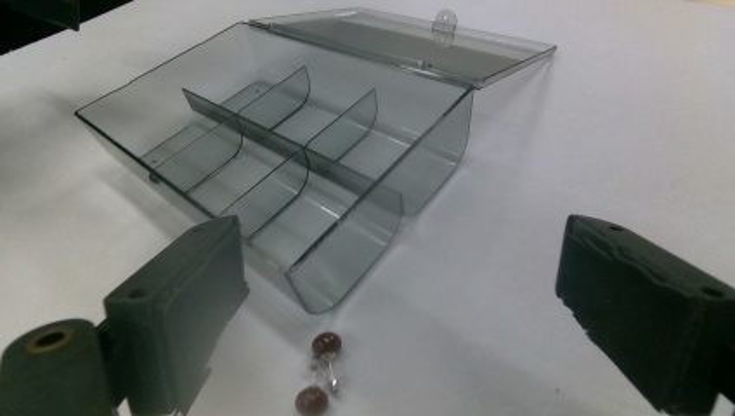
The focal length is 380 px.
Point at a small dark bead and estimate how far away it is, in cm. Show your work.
Pixel: (314, 394)
Edge pixels: (295, 401), (326, 401)
Apparent span = 326 − 295 = 31 px
Real span ≈ 1.1 cm
Distance from the camera = focal length × real span / apparent span = 380 × 1.1 / 31 = 13.5 cm
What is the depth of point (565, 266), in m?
0.085
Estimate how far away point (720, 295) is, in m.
0.059
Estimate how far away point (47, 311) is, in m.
0.178
